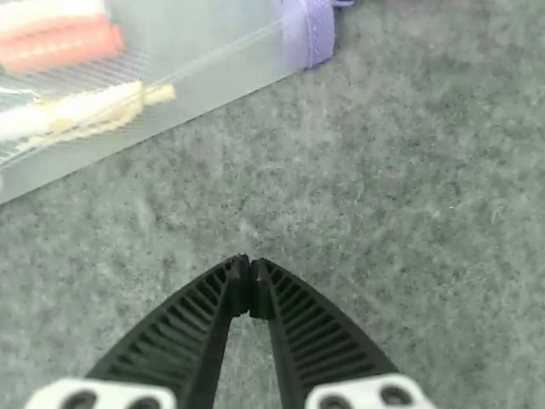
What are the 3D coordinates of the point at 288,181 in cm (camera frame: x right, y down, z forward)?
(0.8, -0.8, 15.5)

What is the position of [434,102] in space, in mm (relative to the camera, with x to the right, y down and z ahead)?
(67, -40, 157)

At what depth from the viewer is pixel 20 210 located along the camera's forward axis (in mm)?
155

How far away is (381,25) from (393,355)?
13.2 cm

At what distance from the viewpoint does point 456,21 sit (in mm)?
160

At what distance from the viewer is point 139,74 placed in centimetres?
15.6

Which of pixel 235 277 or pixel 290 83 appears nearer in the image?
pixel 235 277

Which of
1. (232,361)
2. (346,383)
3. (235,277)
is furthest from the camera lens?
(232,361)

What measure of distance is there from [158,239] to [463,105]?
0.134 metres

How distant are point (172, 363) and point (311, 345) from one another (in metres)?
0.031

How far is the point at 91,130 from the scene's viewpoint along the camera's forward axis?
0.155m

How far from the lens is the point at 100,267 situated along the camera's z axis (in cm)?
15.2

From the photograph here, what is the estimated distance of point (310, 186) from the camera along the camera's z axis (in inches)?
6.08

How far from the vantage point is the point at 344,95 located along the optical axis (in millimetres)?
158

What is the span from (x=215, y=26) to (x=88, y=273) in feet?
0.363

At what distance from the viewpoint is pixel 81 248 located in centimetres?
15.3

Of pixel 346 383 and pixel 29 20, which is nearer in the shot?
pixel 346 383

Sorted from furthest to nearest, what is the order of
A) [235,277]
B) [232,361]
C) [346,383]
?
[232,361] > [235,277] > [346,383]

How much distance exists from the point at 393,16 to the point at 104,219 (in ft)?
0.472

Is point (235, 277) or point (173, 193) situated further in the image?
point (173, 193)

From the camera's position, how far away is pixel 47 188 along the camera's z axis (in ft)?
0.513

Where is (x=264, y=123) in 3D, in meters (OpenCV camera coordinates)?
(-0.002, -0.032, 0.157)
